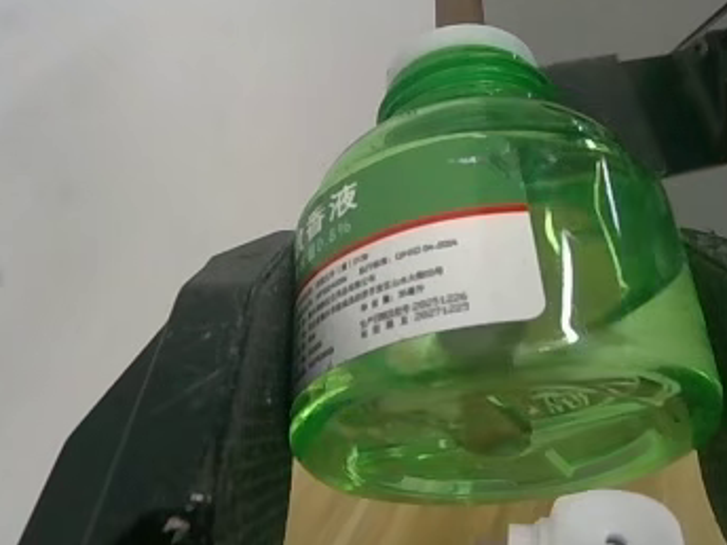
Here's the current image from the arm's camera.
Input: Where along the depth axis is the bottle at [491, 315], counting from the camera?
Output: Approx. 7.1 centimeters
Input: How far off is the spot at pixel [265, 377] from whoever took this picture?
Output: Approx. 7.5 centimeters
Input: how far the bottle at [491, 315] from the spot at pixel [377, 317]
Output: Approx. 1.0 centimeters
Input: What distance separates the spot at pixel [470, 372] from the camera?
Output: Approx. 7.1 centimeters
